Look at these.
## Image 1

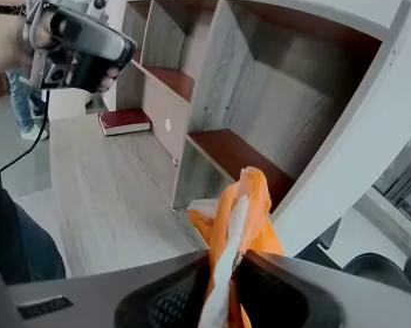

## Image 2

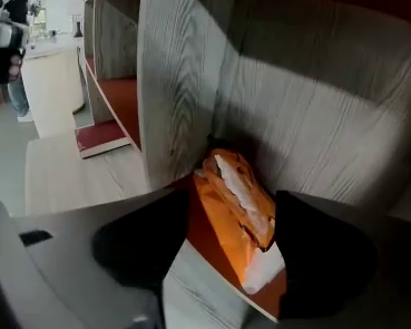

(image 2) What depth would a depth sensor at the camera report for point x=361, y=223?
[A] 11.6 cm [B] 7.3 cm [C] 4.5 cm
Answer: [C] 4.5 cm
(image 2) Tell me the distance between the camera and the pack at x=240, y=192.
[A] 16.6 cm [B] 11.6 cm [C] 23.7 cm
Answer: [A] 16.6 cm
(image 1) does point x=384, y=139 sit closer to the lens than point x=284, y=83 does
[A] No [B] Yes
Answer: [B] Yes
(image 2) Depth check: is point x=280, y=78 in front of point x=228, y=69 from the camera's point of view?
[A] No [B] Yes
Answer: [B] Yes
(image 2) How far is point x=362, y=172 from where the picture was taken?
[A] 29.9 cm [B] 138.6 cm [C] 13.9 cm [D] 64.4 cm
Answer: [C] 13.9 cm
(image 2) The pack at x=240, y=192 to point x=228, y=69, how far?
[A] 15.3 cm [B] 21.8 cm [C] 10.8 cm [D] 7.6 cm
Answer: [A] 15.3 cm
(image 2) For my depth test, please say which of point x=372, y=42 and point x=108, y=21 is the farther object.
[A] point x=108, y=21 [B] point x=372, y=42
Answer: [A] point x=108, y=21
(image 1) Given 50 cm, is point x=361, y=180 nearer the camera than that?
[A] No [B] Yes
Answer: [B] Yes
